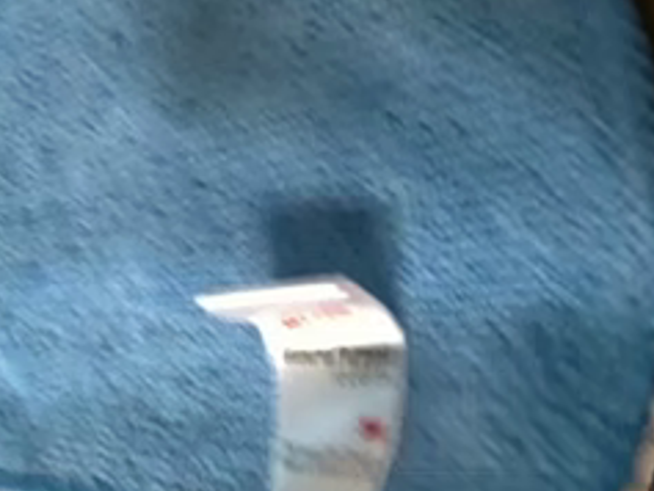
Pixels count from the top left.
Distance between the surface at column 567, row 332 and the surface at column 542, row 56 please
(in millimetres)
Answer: 29
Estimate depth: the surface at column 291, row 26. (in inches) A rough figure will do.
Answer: 4
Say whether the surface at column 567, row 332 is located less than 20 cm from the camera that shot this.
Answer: Yes.
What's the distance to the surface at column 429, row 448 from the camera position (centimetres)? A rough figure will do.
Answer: 11
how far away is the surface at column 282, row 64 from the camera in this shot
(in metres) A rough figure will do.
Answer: 0.11
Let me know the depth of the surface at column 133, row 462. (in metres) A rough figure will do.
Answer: 0.15
